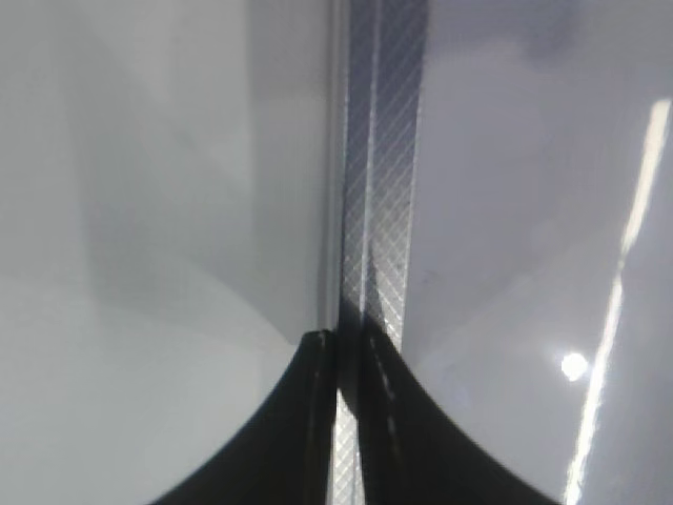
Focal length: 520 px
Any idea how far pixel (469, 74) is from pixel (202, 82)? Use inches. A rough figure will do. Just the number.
3

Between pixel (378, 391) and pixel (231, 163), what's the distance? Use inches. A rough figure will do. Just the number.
3

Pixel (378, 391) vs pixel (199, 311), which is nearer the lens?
pixel (378, 391)

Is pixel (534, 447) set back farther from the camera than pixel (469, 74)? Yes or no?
yes

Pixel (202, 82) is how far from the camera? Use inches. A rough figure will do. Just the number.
5

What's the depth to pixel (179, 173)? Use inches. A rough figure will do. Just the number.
5

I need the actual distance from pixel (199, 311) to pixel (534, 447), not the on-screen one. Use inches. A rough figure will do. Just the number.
5

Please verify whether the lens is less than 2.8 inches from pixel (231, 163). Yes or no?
no

